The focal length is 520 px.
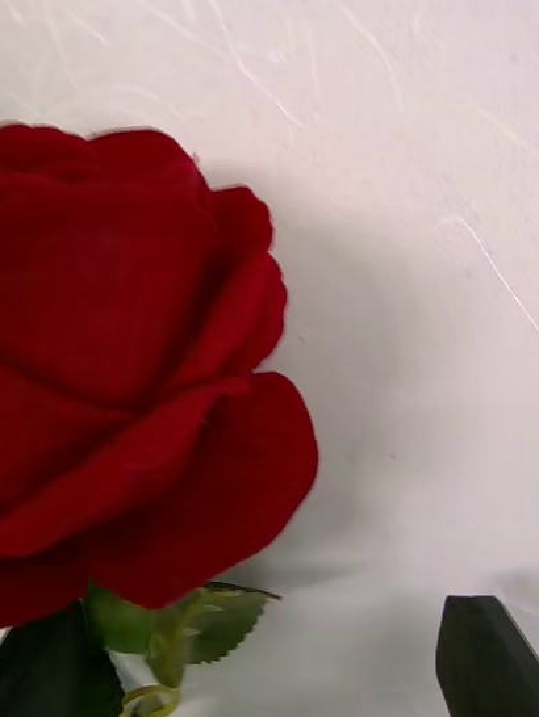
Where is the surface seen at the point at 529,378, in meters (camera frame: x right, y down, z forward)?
(0.053, 0.004, 0.107)

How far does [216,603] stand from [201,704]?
0.044 m

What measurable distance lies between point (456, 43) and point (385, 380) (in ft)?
0.220

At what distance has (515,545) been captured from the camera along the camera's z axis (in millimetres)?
115

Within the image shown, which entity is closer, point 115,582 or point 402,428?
point 115,582

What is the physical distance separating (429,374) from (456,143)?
47mm

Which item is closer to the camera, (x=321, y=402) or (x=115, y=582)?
(x=115, y=582)

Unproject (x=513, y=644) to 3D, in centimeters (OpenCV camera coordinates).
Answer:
(4.1, 4.8, 8.8)

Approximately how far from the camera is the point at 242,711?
5.44 inches

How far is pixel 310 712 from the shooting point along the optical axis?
0.440 feet

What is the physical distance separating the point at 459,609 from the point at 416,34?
0.365ft

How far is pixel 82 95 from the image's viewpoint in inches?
4.50

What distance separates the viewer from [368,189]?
0.349 feet

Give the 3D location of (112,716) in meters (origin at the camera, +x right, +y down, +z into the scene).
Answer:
(-0.033, 0.076, 0.107)

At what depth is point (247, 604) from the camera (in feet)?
0.411

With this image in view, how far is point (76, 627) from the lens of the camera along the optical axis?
0.099 m

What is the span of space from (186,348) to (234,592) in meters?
0.068

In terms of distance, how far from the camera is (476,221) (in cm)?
10.4

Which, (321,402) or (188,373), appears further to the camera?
(321,402)

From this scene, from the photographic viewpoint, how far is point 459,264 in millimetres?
106

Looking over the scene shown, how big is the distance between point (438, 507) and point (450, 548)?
0.010 metres
